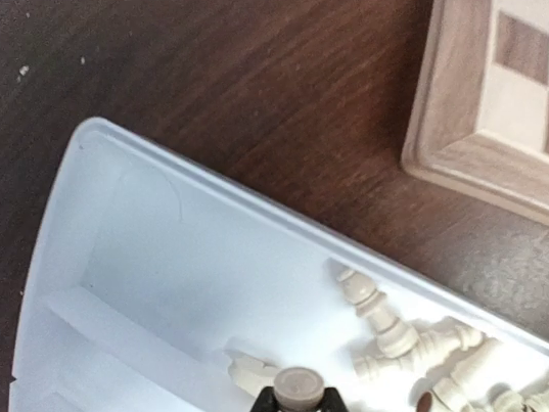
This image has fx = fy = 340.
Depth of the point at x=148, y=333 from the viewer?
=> Around 15.3 centimetres.
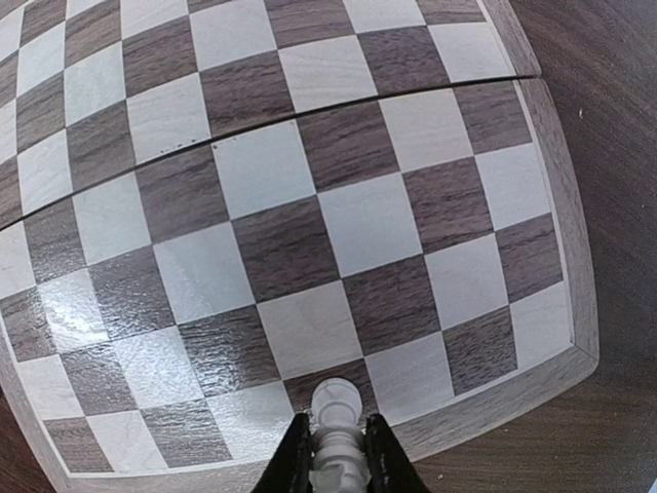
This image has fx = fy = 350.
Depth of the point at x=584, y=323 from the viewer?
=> Around 13.0 centimetres.
